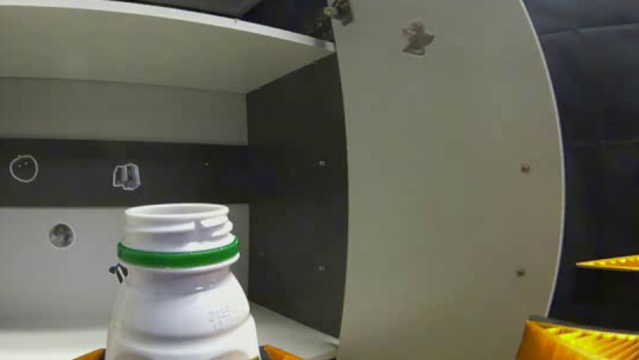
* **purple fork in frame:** false
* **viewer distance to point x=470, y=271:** 33.9 cm
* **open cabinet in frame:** true
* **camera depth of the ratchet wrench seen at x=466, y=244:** can't see any ratchet wrench
